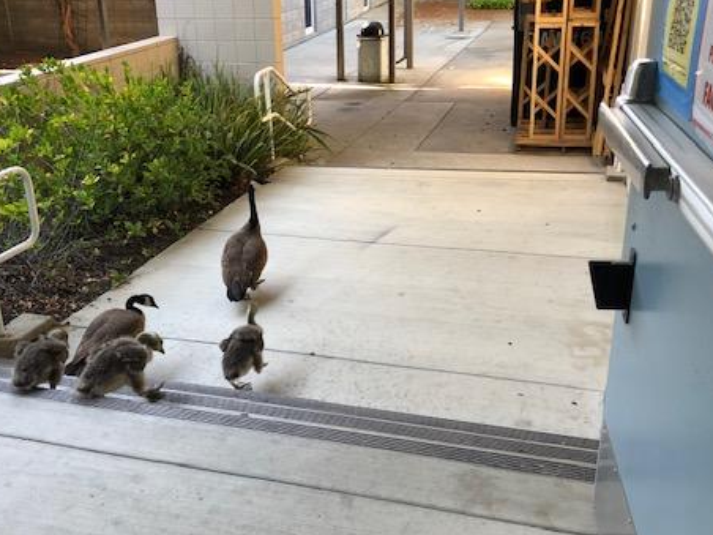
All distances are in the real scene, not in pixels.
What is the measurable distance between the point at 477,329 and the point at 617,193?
3332mm

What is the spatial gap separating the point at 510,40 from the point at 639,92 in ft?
55.7

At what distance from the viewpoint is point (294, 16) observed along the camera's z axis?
17.6m

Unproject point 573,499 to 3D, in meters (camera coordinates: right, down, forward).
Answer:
(0.75, 0.80, 2.79)

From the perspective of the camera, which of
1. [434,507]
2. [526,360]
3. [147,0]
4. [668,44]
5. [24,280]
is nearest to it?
[668,44]

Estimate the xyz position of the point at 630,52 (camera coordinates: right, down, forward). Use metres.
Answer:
(2.81, -2.21, 8.36)

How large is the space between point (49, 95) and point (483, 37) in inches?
564

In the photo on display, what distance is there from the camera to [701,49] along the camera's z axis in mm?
1756

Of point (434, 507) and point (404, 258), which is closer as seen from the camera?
point (434, 507)

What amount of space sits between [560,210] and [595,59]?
8.08 feet

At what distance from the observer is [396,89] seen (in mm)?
12961

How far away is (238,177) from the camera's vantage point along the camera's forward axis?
317 inches

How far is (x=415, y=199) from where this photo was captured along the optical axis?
750 cm

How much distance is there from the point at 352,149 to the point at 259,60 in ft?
6.17

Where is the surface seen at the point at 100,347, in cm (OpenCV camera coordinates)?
(-126, 39, 389)

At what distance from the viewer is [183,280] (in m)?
5.86

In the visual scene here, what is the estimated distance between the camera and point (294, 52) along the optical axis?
55.8 feet

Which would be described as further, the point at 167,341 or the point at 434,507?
the point at 167,341

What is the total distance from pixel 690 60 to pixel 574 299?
358 cm

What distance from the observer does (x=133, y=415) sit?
3.43 meters

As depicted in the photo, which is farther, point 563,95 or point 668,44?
point 563,95

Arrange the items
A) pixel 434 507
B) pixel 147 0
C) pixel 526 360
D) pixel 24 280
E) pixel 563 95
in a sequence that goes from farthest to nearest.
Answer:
pixel 147 0 → pixel 563 95 → pixel 24 280 → pixel 526 360 → pixel 434 507

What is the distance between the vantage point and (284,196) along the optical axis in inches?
305
